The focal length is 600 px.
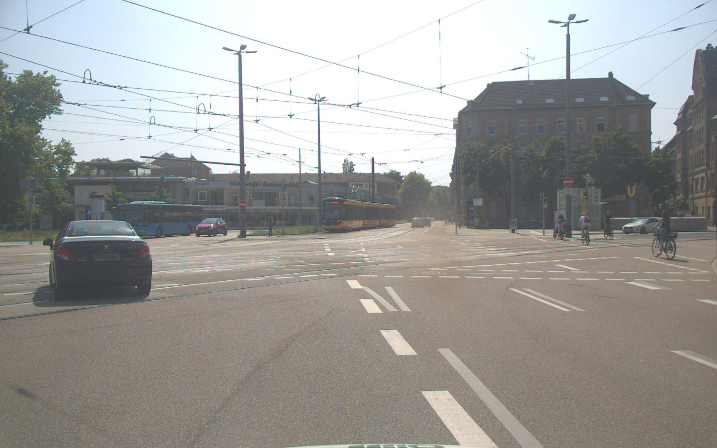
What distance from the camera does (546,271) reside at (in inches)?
662

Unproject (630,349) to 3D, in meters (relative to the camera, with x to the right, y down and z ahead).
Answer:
(3.26, 1.50, 7.37)

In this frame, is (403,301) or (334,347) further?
(403,301)

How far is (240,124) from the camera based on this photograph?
4597 cm

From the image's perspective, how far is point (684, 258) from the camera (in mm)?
21684

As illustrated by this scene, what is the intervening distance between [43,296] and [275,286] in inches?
174

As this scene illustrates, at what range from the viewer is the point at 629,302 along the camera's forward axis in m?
11.3

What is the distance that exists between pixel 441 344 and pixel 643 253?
1918cm

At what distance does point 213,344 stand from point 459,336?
3.22 meters

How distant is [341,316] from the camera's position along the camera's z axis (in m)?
9.52

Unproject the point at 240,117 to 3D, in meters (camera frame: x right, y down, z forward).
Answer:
(-9.48, -7.53, 46.05)

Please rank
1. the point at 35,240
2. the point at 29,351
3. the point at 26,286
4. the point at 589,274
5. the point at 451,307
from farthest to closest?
the point at 35,240
the point at 589,274
the point at 26,286
the point at 451,307
the point at 29,351

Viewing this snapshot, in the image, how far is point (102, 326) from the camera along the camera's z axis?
8.26 metres

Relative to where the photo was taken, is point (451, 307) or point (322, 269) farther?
point (322, 269)

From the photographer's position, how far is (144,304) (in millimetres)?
10457

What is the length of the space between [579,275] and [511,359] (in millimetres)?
9804

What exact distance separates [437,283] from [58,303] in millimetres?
7793

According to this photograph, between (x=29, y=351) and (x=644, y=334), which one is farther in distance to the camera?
(x=644, y=334)

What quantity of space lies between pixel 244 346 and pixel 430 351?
2248mm

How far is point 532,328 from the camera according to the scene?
336 inches

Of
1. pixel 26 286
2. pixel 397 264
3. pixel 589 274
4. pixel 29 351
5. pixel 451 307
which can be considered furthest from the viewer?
pixel 397 264

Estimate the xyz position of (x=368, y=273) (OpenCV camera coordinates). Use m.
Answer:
(0.11, 1.32, 15.91)

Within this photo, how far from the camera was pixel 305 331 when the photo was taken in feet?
27.1
